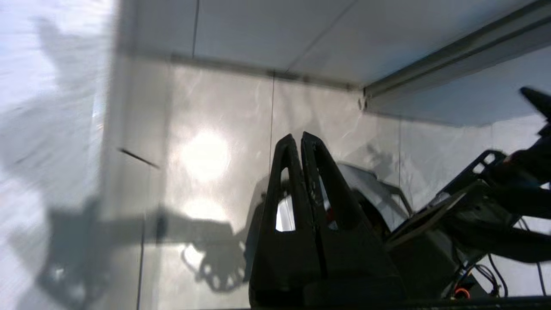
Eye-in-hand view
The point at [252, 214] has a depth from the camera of 103.0 cm.
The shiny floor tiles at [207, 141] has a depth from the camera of 100.2 cm.
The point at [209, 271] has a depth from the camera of 96.9 cm.
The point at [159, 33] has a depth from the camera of 57.3 cm.
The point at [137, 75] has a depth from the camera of 40.7 cm.
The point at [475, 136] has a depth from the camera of 137.8 cm.
